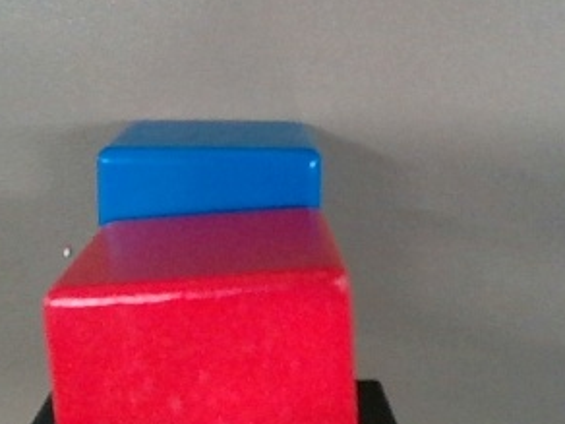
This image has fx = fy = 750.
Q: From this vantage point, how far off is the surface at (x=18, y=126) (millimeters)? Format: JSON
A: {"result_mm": 210}
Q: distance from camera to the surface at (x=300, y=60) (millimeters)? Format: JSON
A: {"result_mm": 207}
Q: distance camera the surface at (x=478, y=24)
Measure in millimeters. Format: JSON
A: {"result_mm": 205}
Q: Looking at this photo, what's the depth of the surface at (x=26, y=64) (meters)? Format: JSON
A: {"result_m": 0.205}
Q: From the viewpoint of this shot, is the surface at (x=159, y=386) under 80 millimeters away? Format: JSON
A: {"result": false}
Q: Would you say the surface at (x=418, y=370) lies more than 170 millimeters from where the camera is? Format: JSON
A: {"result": true}
